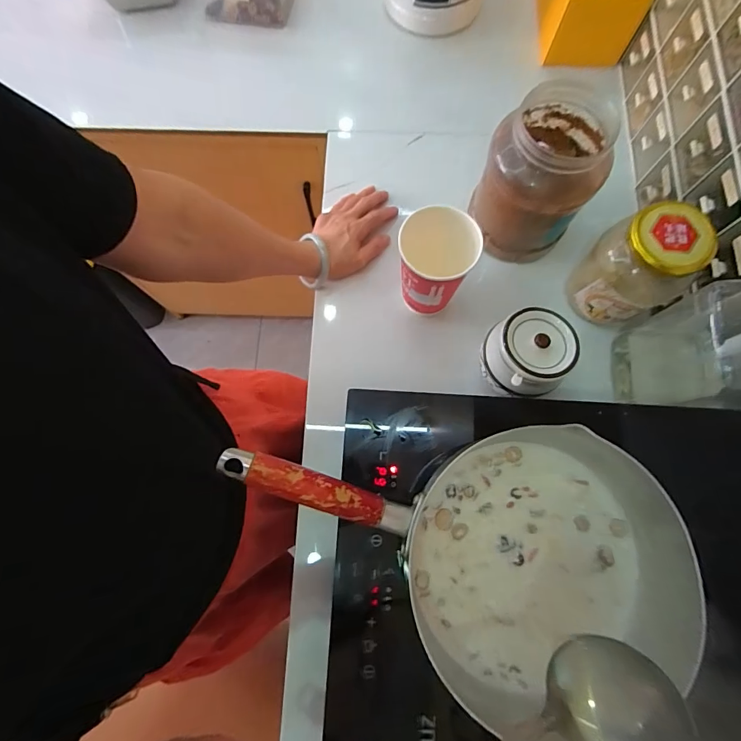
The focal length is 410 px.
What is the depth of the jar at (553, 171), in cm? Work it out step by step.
Edge pixels: (606, 98), (485, 250)
True size ≈ 24.1 cm
Size in the image = √((606 − 485)² + (250 − 98)²) = 194 px
Distance from the camera = focal length × true size ÷ size in the image = 410 × 24.1 ÷ 194 = 50.9 cm
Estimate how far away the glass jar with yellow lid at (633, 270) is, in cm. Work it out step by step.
Edge pixels: (572, 309), (708, 218)
True size ≈ 19.1 cm
Size in the image = √((708 − 572)² + (309 − 218)²) = 164 px
Distance from the camera = focal length × true size ÷ size in the image = 410 × 19.1 ÷ 164 = 47.8 cm
